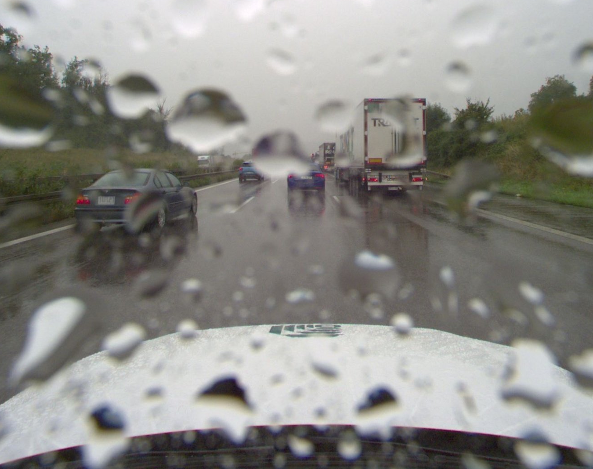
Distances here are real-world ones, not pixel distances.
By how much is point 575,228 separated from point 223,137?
68635 millimetres

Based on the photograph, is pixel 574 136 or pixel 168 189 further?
pixel 574 136

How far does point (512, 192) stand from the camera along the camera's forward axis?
60.7ft

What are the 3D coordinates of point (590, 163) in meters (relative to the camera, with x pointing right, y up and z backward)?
(13.37, 3.25, -19.62)

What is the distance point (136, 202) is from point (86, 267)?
1.55 metres

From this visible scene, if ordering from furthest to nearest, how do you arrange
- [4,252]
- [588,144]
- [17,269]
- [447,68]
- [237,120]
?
[237,120], [588,144], [447,68], [17,269], [4,252]

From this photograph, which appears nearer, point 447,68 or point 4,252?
point 4,252

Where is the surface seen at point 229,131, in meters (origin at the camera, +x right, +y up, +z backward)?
(-11.62, 17.61, -73.46)

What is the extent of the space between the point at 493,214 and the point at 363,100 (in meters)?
7.78

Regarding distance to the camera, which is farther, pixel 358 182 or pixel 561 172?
pixel 561 172

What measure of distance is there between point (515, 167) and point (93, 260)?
80.7ft

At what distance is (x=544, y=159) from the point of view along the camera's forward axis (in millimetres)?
23760

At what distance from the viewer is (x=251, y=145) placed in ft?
244

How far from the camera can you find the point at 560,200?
14945 millimetres

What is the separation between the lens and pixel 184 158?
27575 millimetres

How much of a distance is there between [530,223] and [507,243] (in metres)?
2.89

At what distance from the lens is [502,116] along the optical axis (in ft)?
121

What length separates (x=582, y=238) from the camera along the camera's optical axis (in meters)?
8.23

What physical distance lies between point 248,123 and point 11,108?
4169 centimetres

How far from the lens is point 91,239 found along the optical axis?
8.66m

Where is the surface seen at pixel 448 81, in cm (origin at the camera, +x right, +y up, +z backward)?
(612, 613, -1683)

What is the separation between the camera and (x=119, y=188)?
29.0 ft

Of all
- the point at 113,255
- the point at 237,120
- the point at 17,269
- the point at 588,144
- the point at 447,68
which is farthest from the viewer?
the point at 237,120
